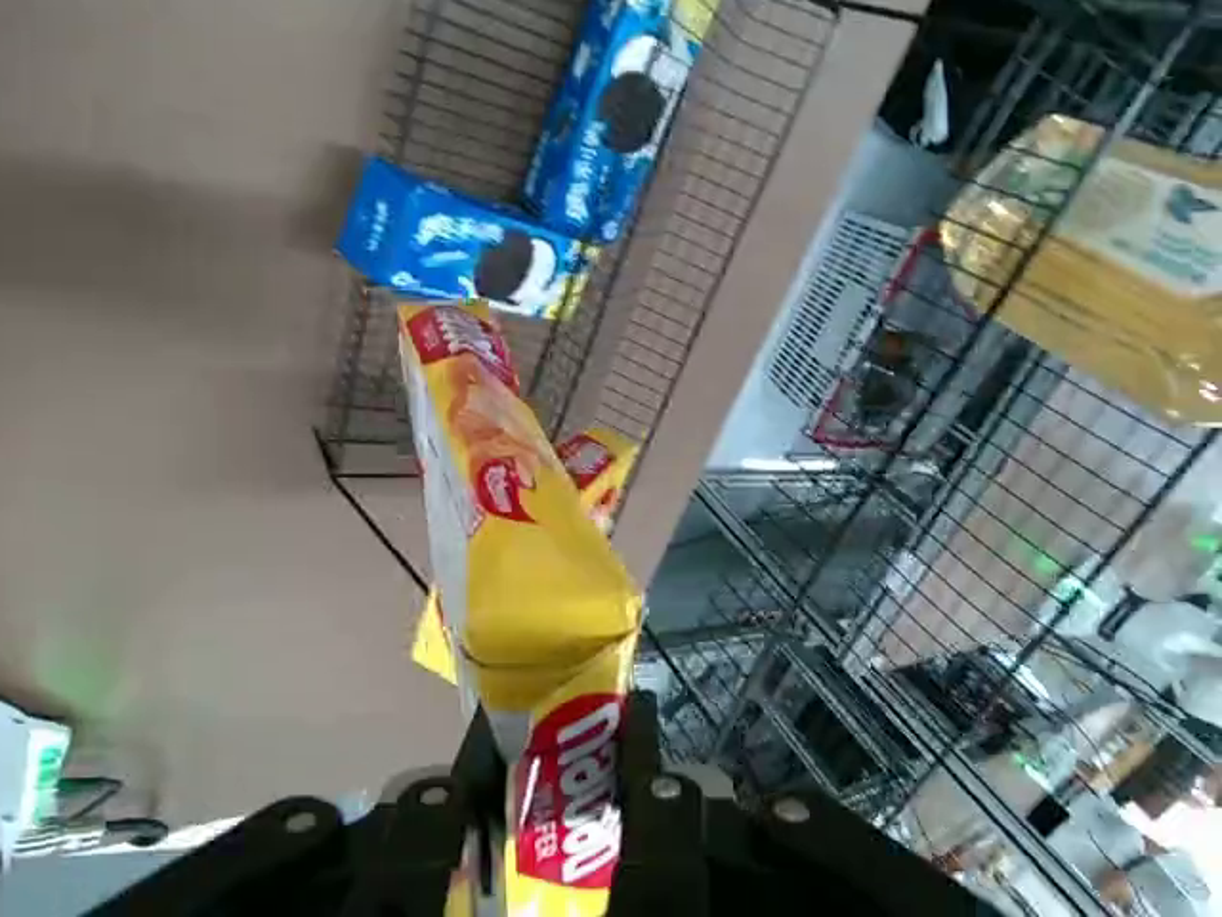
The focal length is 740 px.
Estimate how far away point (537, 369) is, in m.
0.64
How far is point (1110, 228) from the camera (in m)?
0.21
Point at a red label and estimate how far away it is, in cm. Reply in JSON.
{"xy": [443, 333], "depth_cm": 20.8}
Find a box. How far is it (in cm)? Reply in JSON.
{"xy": [417, 237], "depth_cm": 41.4}
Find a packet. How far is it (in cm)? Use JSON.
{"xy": [541, 612], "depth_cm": 11.6}
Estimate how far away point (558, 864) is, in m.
0.13
